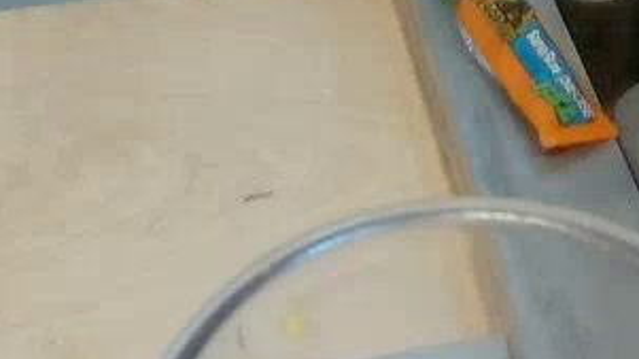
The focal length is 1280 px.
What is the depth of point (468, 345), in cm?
13.4
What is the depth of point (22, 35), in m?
0.562
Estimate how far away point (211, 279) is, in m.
0.463
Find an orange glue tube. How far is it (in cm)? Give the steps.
Position in the image: (506, 39)
Endpoints: (480, 65), (540, 21)
Apparent size = √((540 − 480)² + (65 − 21)²) = 74 px
True size ≈ 2.6 cm
Distance from the camera = focal length × true size ÷ apparent size = 1280 × 2.6 ÷ 74 = 45.0 cm
